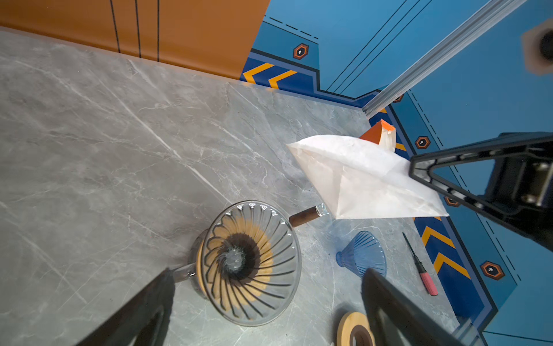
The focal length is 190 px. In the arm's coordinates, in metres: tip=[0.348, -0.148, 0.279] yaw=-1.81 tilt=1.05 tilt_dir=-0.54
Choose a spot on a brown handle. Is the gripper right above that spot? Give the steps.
Brown handle: pixel (304, 216)
Going straight down, the gripper lands at: (212, 284)
Offset right in the image ≈ 0.181 m
Offset up in the image ≈ 0.107 m
Image right, in the arm's axes = (cos(yaw), sin(yaw)) = (cos(-1.81), sin(-1.81)) = (-0.237, -0.972)
Image up, in the arm's axes = (-sin(yaw), cos(yaw)) = (0.972, -0.237)
Move = offset right × image right + offset up × image up = 0.181 × (-0.237, -0.972) + 0.107 × (0.972, -0.237) = (0.061, -0.201) m
Goal = tip + move = (0.348, -0.148) + (0.061, -0.201) = (0.409, -0.349) m
Distance to move = √(0.061² + (-0.201)²) = 0.210 m
Lined up (within 0.02 m)? 0.210 ≥ 0.02, so no
